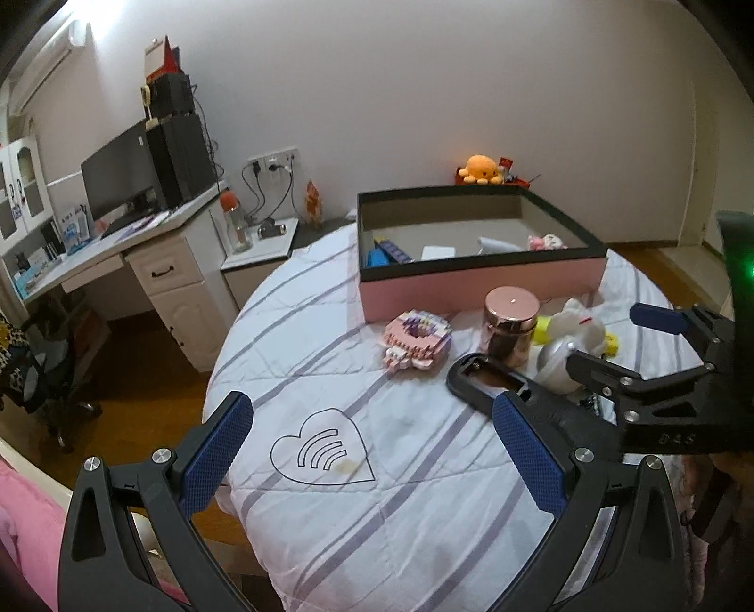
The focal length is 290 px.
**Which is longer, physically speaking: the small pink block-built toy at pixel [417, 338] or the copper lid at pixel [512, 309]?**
the small pink block-built toy

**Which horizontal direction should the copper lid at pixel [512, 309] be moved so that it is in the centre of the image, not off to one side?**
left

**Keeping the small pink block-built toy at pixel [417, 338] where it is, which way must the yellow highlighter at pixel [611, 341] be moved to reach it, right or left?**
left

